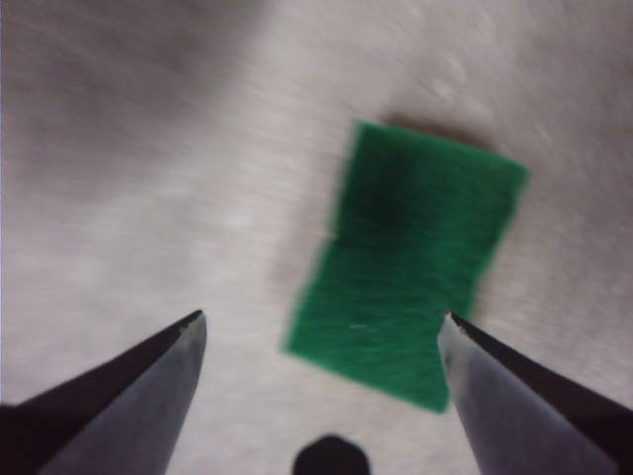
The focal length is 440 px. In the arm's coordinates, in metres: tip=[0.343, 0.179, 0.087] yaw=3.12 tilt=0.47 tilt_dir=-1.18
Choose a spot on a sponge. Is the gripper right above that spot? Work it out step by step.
Sponge: at (427, 203)
Spot straight below the gripper: (346, 306)
Gap right in the picture ~ 0.032 m
Gap up in the picture ~ 0.042 m
Picture right, in the arm's axes = (cos(yaw), sin(yaw)) = (cos(3.12), sin(3.12)) = (-1.000, 0.022)
Picture up, in the arm's axes = (-sin(yaw), cos(yaw)) = (-0.022, -1.000)
Move = gap right * picture right + gap up * picture up = 0.032 * (-1.000, 0.022) + 0.042 * (-0.022, -1.000) = (-0.033, -0.041) m
Target = tip + move = (0.343, 0.179) + (-0.033, -0.041) = (0.310, 0.138) m
Length of the move = sqrt((-0.033)**2 + (-0.041)**2) = 0.053 m
Lined up (within 0.02 m)? 0.053 >= 0.02, so no
